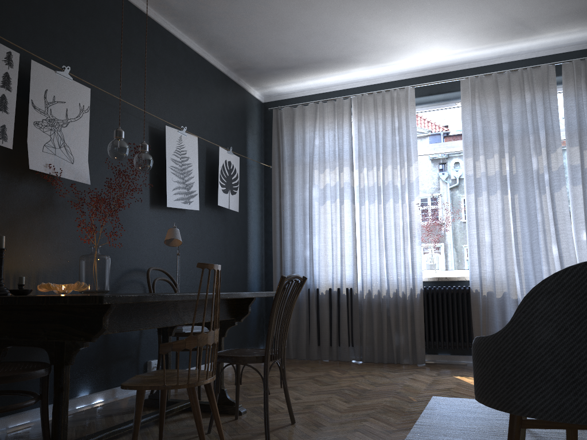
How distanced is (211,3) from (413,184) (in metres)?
2.50

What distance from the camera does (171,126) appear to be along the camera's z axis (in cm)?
431

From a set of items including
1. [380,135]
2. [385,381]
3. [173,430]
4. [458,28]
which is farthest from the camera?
[380,135]

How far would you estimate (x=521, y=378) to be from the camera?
1.50 metres

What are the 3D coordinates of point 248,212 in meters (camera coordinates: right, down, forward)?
(-0.49, -0.17, 5.54)

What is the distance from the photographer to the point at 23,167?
116 inches

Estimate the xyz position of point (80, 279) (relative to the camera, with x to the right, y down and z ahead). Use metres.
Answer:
(-1.26, 0.30, 3.00)

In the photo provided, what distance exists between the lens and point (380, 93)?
5.33 meters

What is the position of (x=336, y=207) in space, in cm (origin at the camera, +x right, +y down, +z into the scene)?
(45, -22, 541)

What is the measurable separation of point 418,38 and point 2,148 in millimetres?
3555

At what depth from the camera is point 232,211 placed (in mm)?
5210

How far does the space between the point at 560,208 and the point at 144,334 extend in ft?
12.1

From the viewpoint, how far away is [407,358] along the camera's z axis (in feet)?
16.2

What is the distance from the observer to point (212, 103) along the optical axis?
4961 mm

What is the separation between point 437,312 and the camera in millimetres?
4939

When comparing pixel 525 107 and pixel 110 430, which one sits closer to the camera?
pixel 110 430

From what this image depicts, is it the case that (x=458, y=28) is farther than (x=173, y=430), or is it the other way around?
(x=458, y=28)

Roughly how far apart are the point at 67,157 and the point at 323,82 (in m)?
3.24

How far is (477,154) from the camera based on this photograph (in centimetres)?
484

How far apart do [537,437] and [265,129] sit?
4.42 meters

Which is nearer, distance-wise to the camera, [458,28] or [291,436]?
[291,436]

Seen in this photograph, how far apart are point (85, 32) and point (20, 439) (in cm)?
255

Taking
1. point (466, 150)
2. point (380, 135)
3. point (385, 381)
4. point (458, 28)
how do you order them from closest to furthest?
1. point (385, 381)
2. point (458, 28)
3. point (466, 150)
4. point (380, 135)
